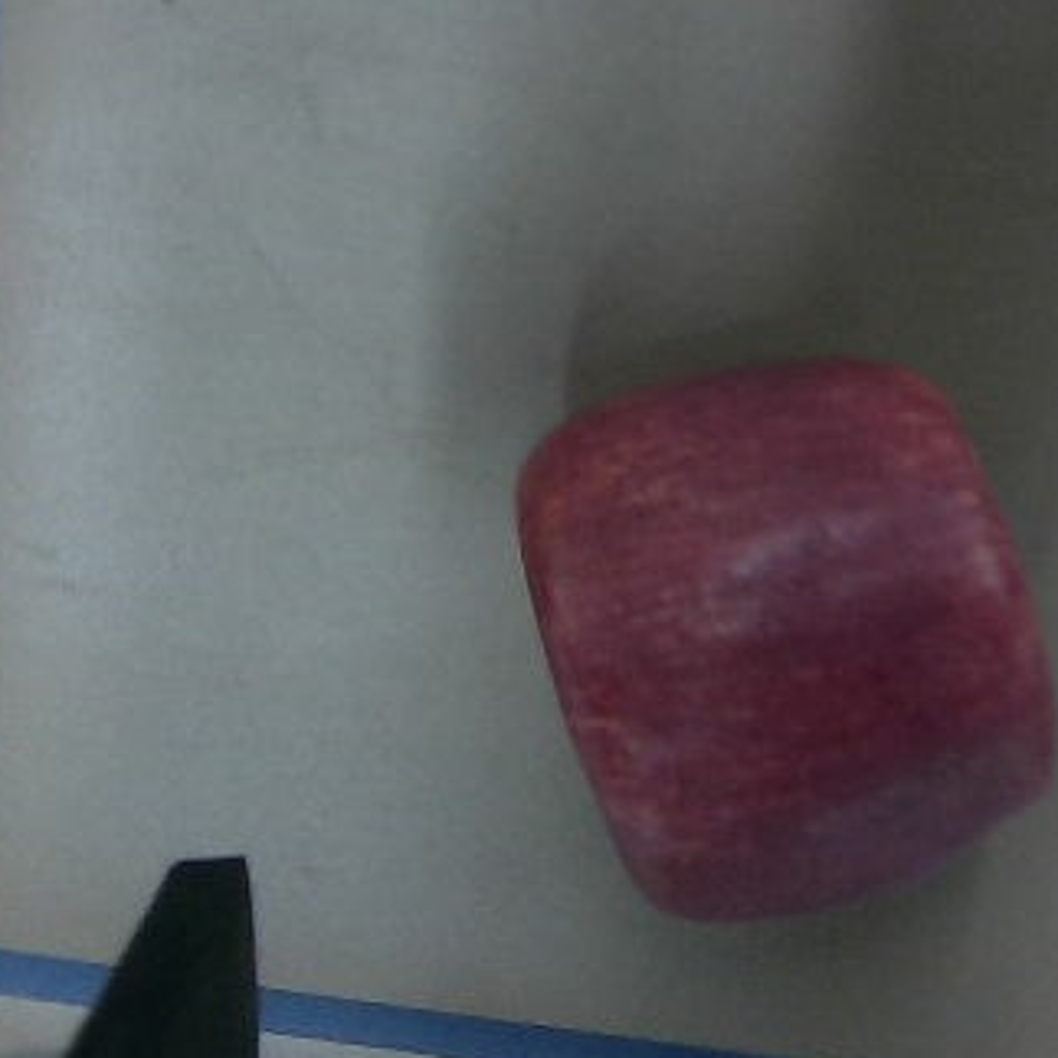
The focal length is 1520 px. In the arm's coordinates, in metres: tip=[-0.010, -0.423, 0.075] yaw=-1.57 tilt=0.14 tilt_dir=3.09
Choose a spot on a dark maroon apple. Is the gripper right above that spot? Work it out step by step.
Dark maroon apple: at (787, 620)
Going straight down, the gripper lands at: (685, 703)
Offset right in the image ≈ 0.014 m
Offset up in the image ≈ 0.011 m
Image right, in the arm's axes = (cos(yaw), sin(yaw)) = (cos(-1.57), sin(-1.57)) = (0.001, -1.000)
Image up, in the arm's axes = (-sin(yaw), cos(yaw)) = (1.000, 0.001)
Move = offset right * image right + offset up * image up = 0.014 * (0.001, -1.000) + 0.011 * (1.000, 0.001) = (0.011, -0.014) m
New position = tip + move = (-0.010, -0.423) + (0.011, -0.014) = (0.001, -0.437) m
Length of the move = sqrt(0.011^2 + (-0.014)^2) = 0.018 m
Lined up (within 0.02 m)? 0.018 < 0.02, so yes
